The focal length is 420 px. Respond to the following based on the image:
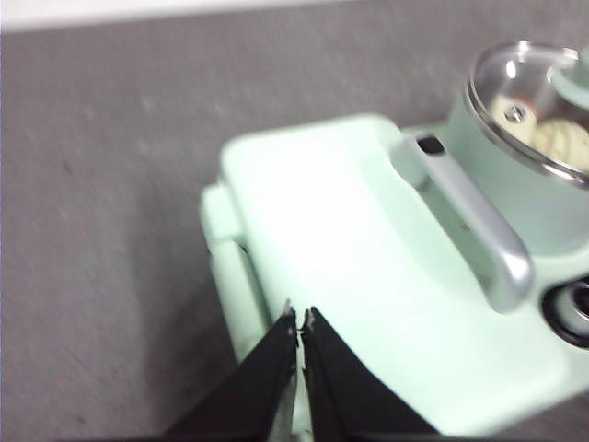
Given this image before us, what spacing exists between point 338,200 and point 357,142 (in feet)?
0.232

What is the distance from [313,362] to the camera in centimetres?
9.5

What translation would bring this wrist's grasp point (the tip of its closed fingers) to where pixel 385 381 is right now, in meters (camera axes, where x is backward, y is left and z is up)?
(-0.104, -0.047, -0.063)

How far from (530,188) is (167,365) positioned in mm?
297

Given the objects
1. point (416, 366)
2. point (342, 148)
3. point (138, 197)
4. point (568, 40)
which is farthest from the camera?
point (568, 40)

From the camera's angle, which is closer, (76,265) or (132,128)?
(76,265)

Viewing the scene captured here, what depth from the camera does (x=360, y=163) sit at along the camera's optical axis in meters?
0.343

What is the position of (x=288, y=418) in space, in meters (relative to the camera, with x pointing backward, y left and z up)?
(-0.101, 0.003, -0.048)

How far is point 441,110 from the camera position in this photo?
1.783 ft

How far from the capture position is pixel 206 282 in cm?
36.3

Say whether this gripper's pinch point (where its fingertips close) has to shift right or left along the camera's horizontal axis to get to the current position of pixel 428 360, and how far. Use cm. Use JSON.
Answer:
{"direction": "right", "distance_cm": 7.4}

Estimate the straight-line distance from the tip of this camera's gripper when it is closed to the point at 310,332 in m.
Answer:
0.031

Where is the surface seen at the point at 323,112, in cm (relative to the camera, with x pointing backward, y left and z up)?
(-51.8, -2.7, 13.5)

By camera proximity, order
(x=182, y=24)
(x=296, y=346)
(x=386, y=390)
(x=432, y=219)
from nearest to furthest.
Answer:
(x=386, y=390) < (x=296, y=346) < (x=432, y=219) < (x=182, y=24)

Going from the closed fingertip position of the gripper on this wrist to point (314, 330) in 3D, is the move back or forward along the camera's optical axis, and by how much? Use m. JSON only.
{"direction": "back", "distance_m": 0.030}

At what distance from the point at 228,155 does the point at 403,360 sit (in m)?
0.202

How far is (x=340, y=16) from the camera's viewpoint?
0.666 meters

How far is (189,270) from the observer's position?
1.208 feet

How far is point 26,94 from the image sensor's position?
0.488 m

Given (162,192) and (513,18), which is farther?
(513,18)

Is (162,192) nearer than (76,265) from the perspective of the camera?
No

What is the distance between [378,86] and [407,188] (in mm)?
281

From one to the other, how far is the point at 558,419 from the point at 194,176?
1.262ft

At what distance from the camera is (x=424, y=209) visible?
0.318 m

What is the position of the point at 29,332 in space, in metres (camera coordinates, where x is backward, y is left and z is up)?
(-0.322, 0.208, -0.085)

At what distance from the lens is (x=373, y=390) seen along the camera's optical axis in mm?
78
